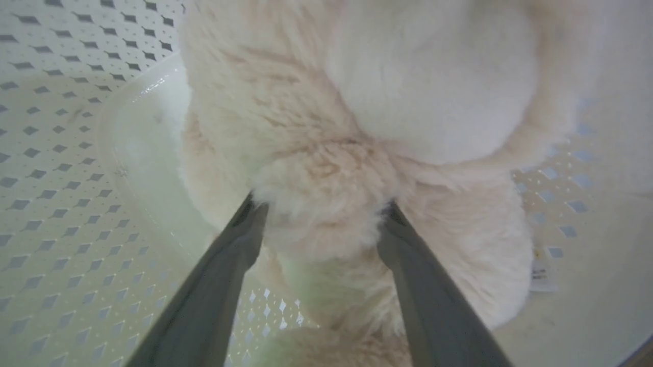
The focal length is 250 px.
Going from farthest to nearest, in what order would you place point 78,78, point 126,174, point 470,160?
1. point 126,174
2. point 78,78
3. point 470,160

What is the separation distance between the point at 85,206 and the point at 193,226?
0.245ft

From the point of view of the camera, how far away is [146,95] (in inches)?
7.32

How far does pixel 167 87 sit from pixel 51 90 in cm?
6.8

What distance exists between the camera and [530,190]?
0.461 ft

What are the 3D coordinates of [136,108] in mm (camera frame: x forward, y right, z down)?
(186, -143, -52)

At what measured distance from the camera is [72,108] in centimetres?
14.9

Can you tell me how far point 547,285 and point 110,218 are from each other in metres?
0.266

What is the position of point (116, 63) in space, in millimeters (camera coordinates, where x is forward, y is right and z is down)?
(155, -133, -73)

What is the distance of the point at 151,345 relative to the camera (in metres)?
0.051

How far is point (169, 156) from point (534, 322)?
0.850 ft

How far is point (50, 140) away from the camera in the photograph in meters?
0.141

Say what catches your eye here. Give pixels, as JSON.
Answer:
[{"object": "plush toy", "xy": [434, 76]}]

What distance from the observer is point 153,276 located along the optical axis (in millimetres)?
179

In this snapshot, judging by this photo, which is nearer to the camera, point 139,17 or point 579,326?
point 579,326

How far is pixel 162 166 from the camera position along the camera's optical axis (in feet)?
0.667

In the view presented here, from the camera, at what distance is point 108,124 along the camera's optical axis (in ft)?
0.579

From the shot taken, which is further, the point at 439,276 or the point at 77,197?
the point at 77,197
